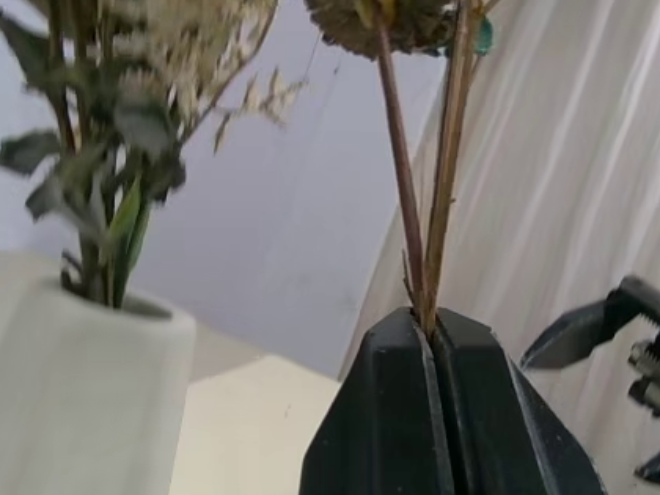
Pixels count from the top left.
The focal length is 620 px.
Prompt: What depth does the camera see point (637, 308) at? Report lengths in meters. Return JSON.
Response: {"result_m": 0.301}

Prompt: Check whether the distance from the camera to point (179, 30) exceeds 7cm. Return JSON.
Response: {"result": true}

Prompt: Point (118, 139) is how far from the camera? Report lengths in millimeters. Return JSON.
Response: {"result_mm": 164}

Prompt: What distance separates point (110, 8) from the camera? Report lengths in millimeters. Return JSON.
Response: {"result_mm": 154}

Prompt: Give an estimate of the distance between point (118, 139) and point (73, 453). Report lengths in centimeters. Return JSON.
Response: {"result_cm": 8.4}

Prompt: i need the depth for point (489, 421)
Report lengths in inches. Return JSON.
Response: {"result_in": 2.6}

